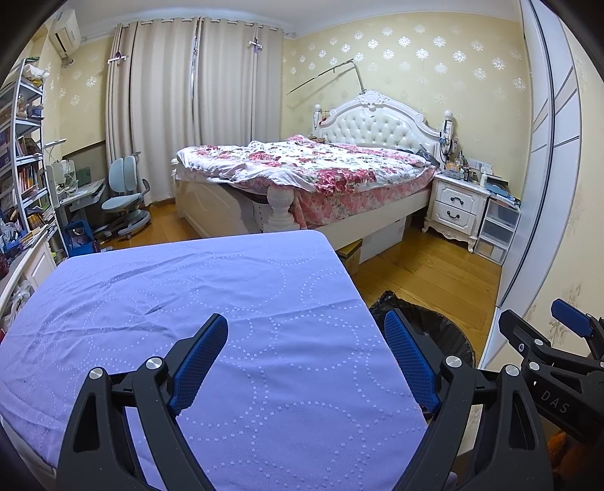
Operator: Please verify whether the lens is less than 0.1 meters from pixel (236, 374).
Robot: no
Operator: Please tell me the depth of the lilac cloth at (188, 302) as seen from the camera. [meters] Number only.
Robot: 0.319
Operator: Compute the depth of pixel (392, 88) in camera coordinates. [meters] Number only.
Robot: 1.977
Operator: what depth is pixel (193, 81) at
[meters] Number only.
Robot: 2.020
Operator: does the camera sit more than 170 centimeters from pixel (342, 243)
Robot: no
